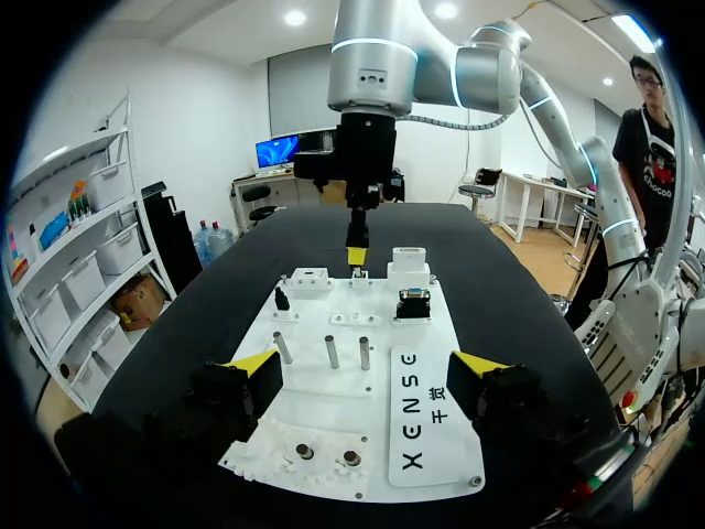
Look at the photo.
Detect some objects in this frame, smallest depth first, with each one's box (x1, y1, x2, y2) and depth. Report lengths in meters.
white assembly board: [220, 272, 485, 503], 0.171 m
silver metal peg: [359, 336, 370, 370], 0.188 m
silver metal peg: [325, 335, 339, 369], 0.204 m
plastic water bottle: [194, 220, 214, 268], 1.631 m
plastic water bottle: [208, 222, 235, 260], 1.663 m
black stool: [241, 185, 276, 224], 1.993 m
black stool: [458, 169, 502, 216], 2.059 m
computer monitor: [256, 136, 300, 169], 2.624 m

